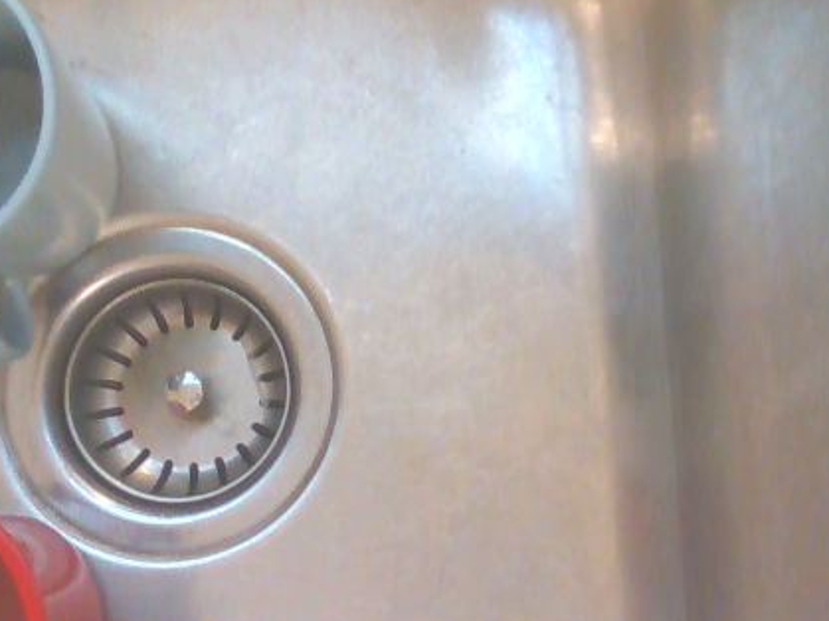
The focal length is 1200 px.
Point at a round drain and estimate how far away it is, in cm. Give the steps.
Position in the image: (179, 372)
Opposite edges: (178, 279), (178, 503)
Size in pixels = 503 - 279 = 224 px
True size: about 7.3 cm
Depth = focal length * true size / size in pixels = 1200 * 7.3 / 224 = 39.1 cm
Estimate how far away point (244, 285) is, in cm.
39.0
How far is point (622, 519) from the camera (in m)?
0.389
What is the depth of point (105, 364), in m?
0.394
